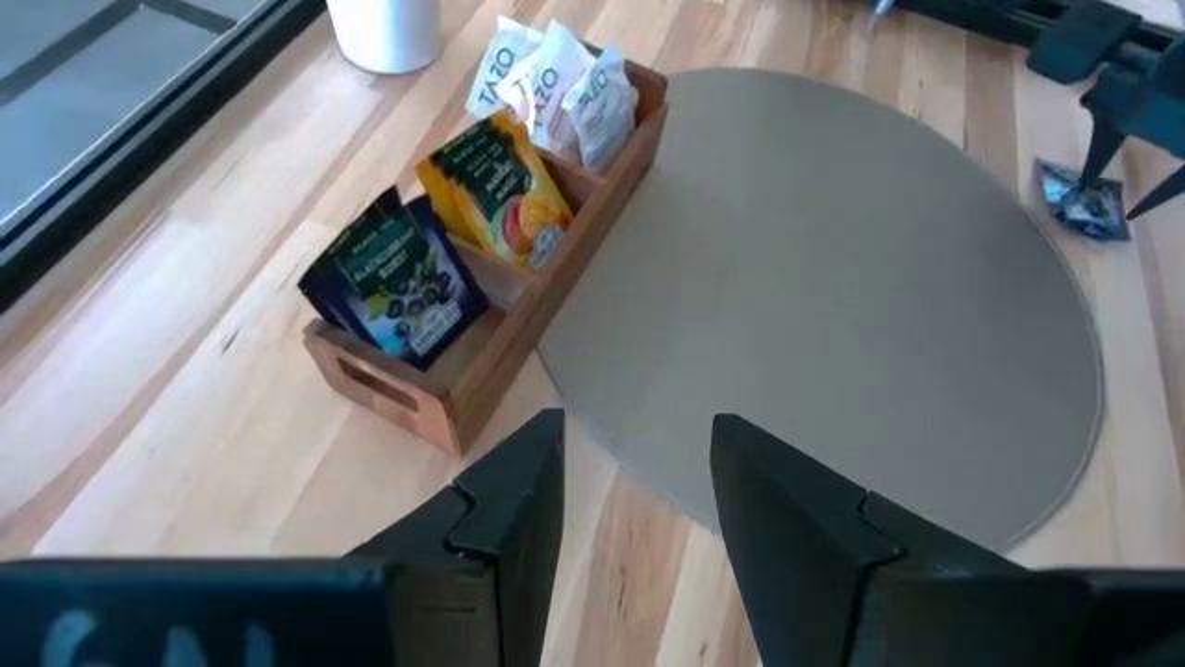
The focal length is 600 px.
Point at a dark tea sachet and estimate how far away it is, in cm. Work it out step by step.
Pixel: (389, 286)
Edges: (352, 332), (446, 237)
Span in the image = sqrt((446 - 352)^2 + (332 - 237)^2) = 134 px
Actual span: about 5.9 cm
Distance from the camera = focal length * actual span / span in the image = 600 * 5.9 / 134 = 26.4 cm
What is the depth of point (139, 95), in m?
1.51
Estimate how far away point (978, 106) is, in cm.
50.1
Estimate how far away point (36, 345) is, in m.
0.29
